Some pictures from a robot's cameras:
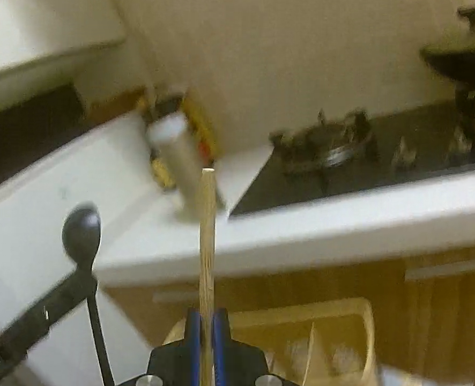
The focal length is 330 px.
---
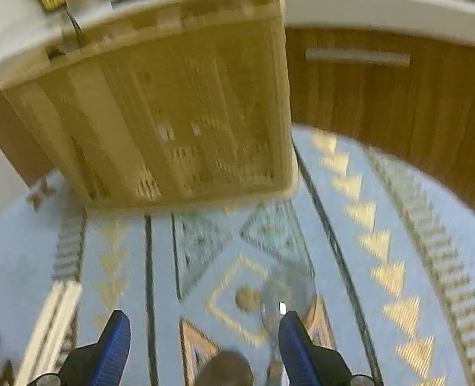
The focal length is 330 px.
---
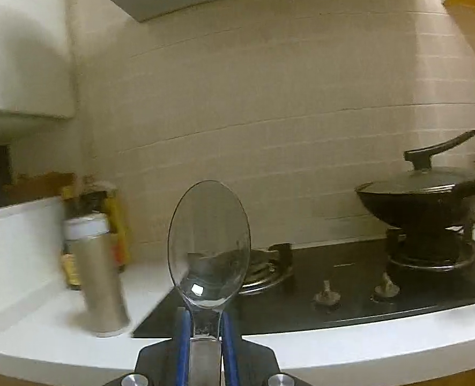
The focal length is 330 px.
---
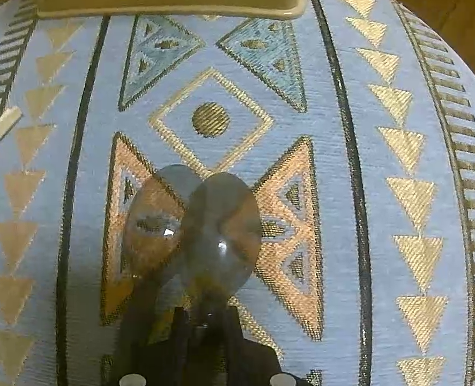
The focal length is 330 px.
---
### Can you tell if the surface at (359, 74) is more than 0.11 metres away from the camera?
Yes.

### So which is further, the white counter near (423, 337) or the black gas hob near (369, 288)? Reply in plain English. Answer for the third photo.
That's the black gas hob.

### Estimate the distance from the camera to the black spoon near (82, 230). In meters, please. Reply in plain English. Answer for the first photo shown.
Its depth is about 0.192 metres.

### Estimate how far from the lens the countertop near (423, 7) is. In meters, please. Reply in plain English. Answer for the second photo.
Maybe 0.314 metres.

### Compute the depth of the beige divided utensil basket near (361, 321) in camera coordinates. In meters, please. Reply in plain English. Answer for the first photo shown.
Close to 0.230 metres.

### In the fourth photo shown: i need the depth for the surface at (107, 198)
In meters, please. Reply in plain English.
Estimated at 0.141 metres.

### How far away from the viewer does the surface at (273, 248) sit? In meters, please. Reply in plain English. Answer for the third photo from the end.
Its depth is about 0.226 metres.

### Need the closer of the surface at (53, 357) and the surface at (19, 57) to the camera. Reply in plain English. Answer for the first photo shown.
The surface at (53, 357) is closer.

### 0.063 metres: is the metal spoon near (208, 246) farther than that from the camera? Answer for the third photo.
Yes.

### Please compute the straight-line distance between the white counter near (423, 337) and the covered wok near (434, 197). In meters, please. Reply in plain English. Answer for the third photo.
They're about 0.252 metres apart.

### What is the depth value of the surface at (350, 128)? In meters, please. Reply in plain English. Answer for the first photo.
Close to 0.662 metres.

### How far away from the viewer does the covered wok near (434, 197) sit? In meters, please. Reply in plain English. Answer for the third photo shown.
It's roughly 0.498 metres from the lens.

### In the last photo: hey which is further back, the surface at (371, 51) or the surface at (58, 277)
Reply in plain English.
The surface at (371, 51) is further away.

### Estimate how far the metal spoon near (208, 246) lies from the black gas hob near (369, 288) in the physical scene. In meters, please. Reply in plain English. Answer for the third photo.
Best guess: 0.468 metres.

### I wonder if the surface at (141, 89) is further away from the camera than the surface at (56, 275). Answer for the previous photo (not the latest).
Yes.

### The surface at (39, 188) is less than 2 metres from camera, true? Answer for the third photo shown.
Yes.

